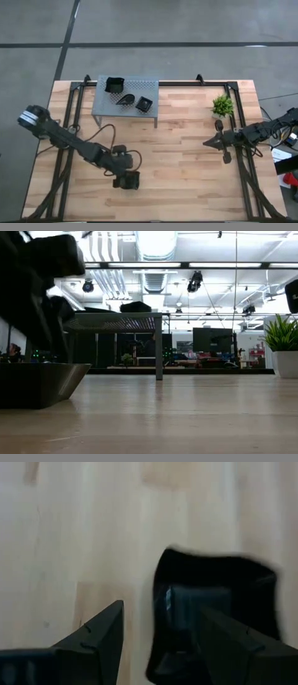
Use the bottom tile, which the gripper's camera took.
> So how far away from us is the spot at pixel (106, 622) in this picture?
7.7 centimeters
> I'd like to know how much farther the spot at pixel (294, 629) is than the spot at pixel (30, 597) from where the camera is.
4.1 centimeters
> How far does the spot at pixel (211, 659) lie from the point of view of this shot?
8.5 centimeters
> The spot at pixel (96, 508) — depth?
19.9 centimeters
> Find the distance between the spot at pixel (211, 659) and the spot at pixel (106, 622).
4.6 centimeters
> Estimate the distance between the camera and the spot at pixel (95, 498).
20.2 centimeters
